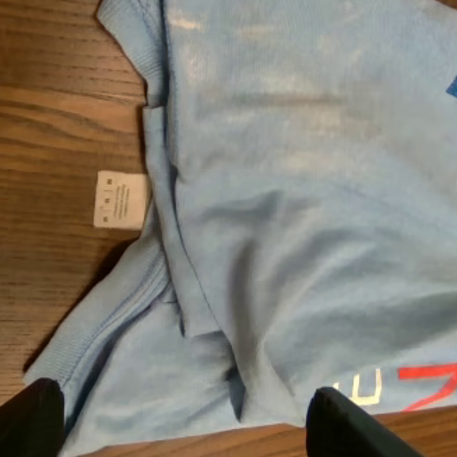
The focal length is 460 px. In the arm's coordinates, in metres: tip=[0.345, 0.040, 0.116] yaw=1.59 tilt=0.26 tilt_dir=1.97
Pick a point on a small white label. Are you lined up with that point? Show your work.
Small white label: at (123, 187)
Where the gripper would land: (122, 222)
Gap right in the image ~ 0.001 m
Gap up in the image ~ 0.016 m
Image right, in the arm's axes = (cos(yaw), sin(yaw)) = (cos(1.59), sin(1.59)) = (-0.019, 1.000)
Image up, in the arm's axes = (-sin(yaw), cos(yaw)) = (-1.000, -0.019)
Move = gap right * image right + gap up * image up = 0.001 * (-0.019, 1.000) + 0.016 * (-1.000, -0.019) = (-0.016, 0.001) m
New position = tip + move = (0.345, 0.040) + (-0.016, 0.001) = (0.329, 0.041) m
Length of the move = sqrt((-0.016)**2 + 0.001**2) = 0.016 m
Lined up (within 0.02 m)? 0.016 < 0.02, so yes
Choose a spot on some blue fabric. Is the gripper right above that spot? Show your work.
Blue fabric: at (387, 148)
Where the gripper would land: (122, 222)
Gap right in the image ~ 0.135 m
Gap up in the image ~ 0.029 m
Image right, in the arm's axes = (cos(yaw), sin(yaw)) = (cos(1.59), sin(1.59)) = (-0.019, 1.000)
Image up, in the arm's axes = (-sin(yaw), cos(yaw)) = (-1.000, -0.019)
Move = gap right * image right + gap up * image up = 0.135 * (-0.019, 1.000) + 0.029 * (-1.000, -0.019) = (-0.032, 0.134) m
New position = tip + move = (0.345, 0.040) + (-0.032, 0.134) = (0.313, 0.174) m
Length of the move = sqrt((-0.032)**2 + 0.134**2) = 0.138 m
Lined up (within 0.02 m)? 0.138 >= 0.02, so no
